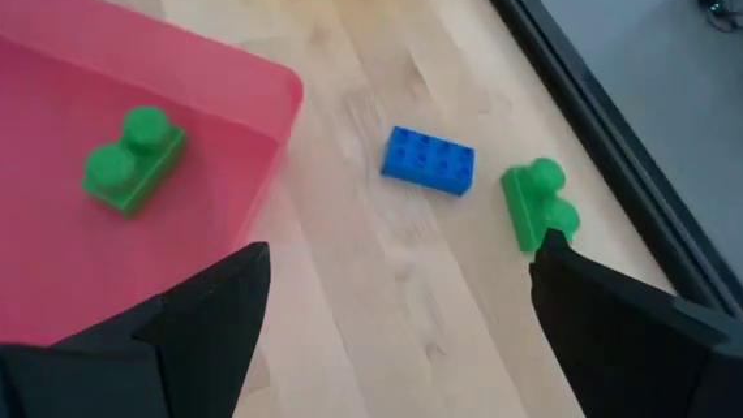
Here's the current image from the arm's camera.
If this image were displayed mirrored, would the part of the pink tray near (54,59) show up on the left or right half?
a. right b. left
a
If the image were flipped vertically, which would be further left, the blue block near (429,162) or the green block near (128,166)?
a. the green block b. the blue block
a
